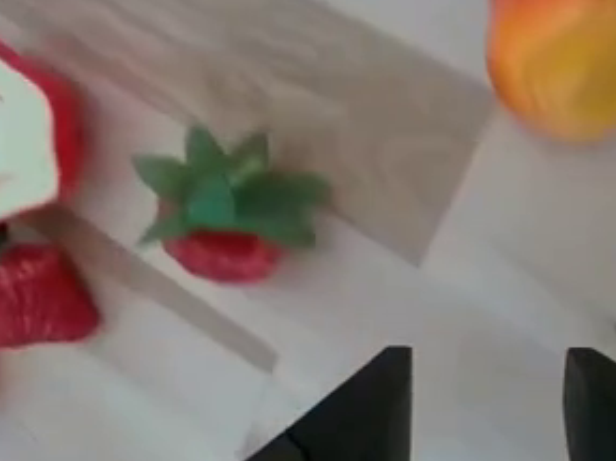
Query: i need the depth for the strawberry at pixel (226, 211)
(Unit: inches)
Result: 6.1 inches.
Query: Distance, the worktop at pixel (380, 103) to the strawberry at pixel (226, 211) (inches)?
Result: 1.7 inches.
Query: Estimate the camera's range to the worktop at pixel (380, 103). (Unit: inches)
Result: 6.4 inches.
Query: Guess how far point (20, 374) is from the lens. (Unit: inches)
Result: 10.2 inches.
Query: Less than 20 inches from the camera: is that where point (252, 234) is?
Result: Yes.
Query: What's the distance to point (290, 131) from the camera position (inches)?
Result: 7.0 inches.
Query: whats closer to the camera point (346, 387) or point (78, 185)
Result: Point (346, 387).
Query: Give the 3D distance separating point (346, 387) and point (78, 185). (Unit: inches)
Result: 6.1 inches.
